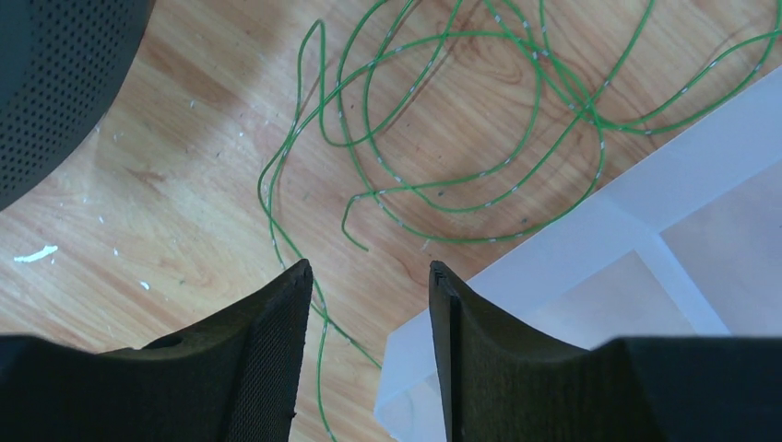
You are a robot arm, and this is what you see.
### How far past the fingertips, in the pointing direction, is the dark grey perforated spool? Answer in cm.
8 cm

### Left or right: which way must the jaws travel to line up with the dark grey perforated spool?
left

